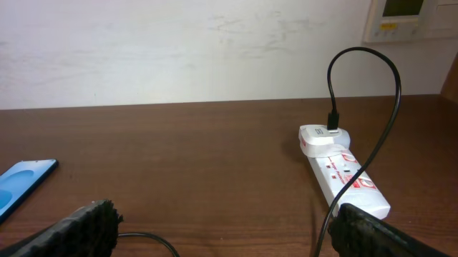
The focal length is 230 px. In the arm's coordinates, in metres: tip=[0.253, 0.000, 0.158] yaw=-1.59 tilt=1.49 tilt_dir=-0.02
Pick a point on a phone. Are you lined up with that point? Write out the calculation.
Phone: pixel (24, 175)
Where the gripper would land if lowered straight down: below the image
Error right in the image ≈ -0.338 m
Error up in the image ≈ 0.221 m
Image right, in the arm's axes = (cos(yaw), sin(yaw)) = (cos(-1.59), sin(-1.59)) = (-0.019, -1.000)
Image up, in the arm's axes = (-sin(yaw), cos(yaw)) = (1.000, -0.019)
Move = error right · image right + error up · image up = -0.338 · (-0.019, -1.000) + 0.221 · (1.000, -0.019) = (0.227, 0.334) m
Target = tip + move = (0.253, 0.000) + (0.227, 0.334) = (0.480, 0.334) m
Distance to move = √(0.227² + 0.334²) = 0.404 m
Lined up (within 0.02 m)? 0.404 ≥ 0.02, so no
